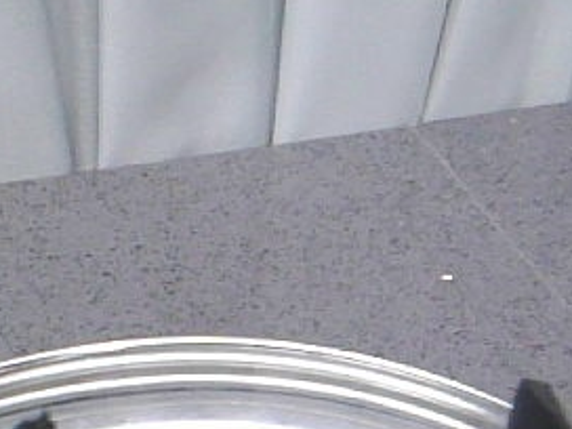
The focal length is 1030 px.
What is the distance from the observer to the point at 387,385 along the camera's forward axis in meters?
0.228

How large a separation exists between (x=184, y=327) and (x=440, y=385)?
0.224 meters

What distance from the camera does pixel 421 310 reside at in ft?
1.517

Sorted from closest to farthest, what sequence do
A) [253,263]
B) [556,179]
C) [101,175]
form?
[253,263]
[101,175]
[556,179]

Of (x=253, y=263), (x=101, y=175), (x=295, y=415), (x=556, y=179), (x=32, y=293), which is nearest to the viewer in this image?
(x=295, y=415)

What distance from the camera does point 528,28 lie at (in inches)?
23.12

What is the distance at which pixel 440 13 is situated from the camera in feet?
1.811

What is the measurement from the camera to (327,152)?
56.1 centimetres

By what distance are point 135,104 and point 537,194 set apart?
8.47 inches

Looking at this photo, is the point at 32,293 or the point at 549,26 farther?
the point at 549,26

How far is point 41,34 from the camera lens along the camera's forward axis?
1.536ft

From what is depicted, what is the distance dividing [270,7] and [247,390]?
323 millimetres

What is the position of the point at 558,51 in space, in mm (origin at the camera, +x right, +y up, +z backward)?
(160, 96, -610)

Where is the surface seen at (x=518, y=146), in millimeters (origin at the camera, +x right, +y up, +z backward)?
(132, 39, -586)

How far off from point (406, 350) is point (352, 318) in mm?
30

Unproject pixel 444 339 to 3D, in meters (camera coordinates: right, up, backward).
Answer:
(0.070, -0.055, -0.448)

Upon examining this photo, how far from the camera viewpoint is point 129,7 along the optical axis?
0.479 metres

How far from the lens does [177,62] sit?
1.676ft

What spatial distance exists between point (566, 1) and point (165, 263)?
0.282 metres

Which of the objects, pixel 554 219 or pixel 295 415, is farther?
pixel 554 219

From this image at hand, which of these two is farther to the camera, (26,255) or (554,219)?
(554,219)

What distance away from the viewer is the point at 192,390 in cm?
22.7

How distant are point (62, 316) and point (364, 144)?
21.0 centimetres
